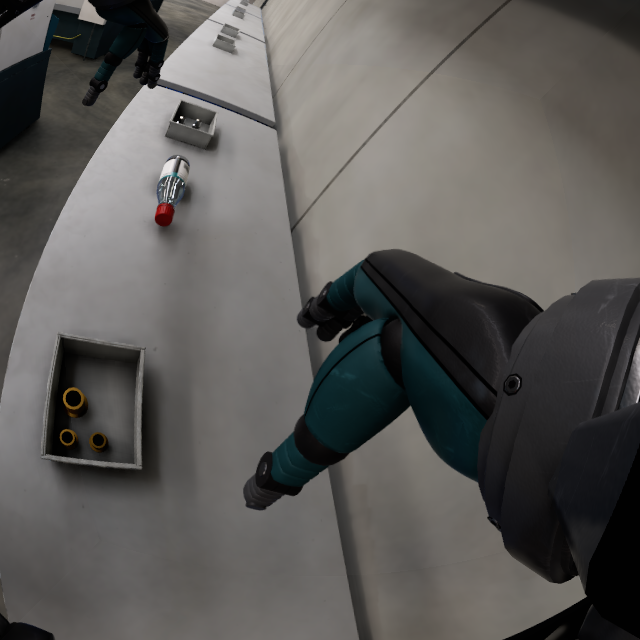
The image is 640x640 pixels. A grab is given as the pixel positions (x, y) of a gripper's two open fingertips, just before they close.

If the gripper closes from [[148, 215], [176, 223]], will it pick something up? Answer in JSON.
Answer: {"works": true}

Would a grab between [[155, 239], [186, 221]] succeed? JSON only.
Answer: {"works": false, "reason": "slips"}

